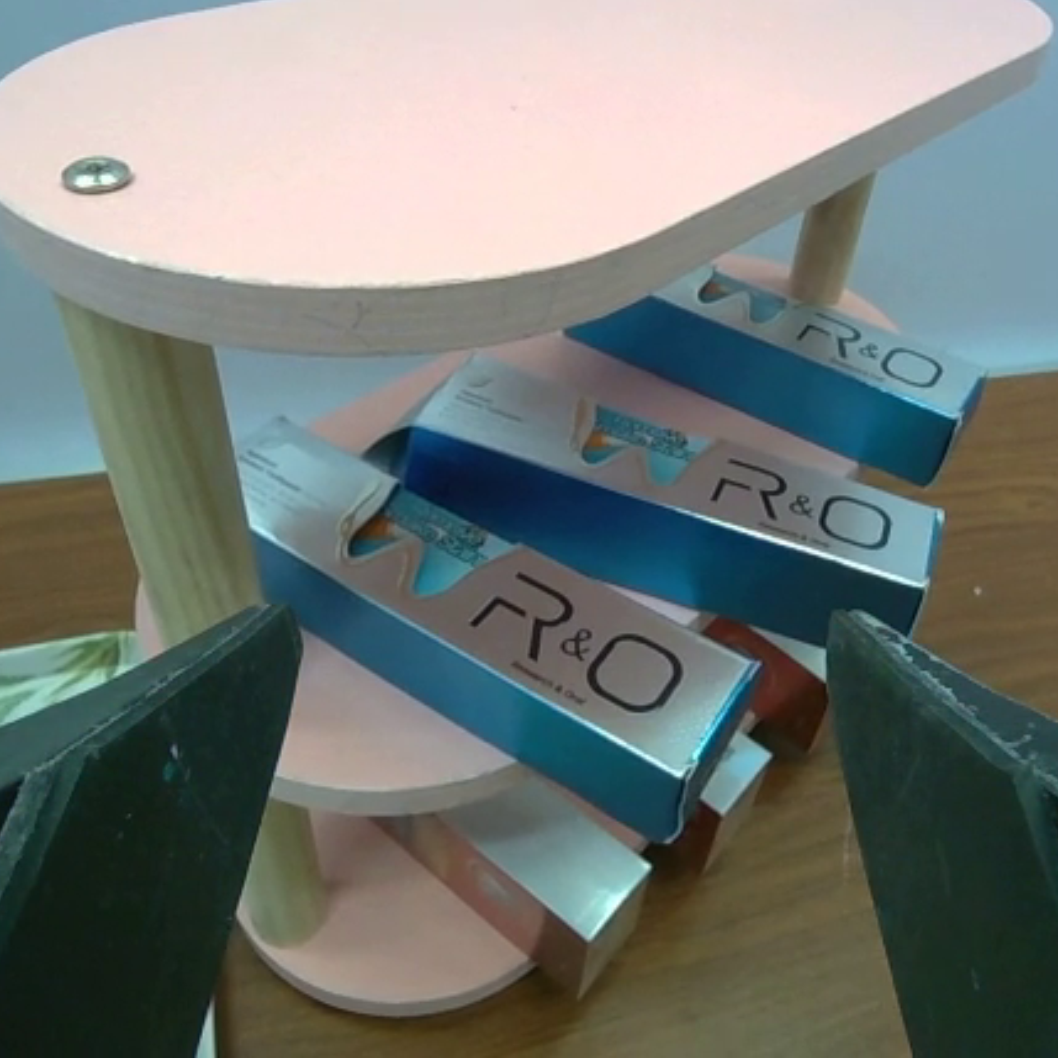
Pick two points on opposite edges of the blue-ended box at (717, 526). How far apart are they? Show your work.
Physical size ≈ 18.7 cm
Endpoints: (408, 422), (924, 597)
Apparent size = √((924 - 408)² + (597 - 422)²) = 545 px
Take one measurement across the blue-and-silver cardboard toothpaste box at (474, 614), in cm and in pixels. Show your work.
Physical size ≈ 5.5 cm
Endpoints: (427, 705), (511, 545)
Apparent size = √((511 - 427)² + (705 - 545)²) = 181 px
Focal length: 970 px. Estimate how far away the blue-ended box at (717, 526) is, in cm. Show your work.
Depth = focal length × physical size / apparent size = 970 × 18.7 / 545 = 33.3 cm
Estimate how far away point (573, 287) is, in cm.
18.9
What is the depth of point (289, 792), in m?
0.28
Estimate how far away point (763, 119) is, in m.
0.26
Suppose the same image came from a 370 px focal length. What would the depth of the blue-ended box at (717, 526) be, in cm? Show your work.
Depth = focal length × physical size / apparent size = 370 × 18.7 / 545 = 12.7 cm
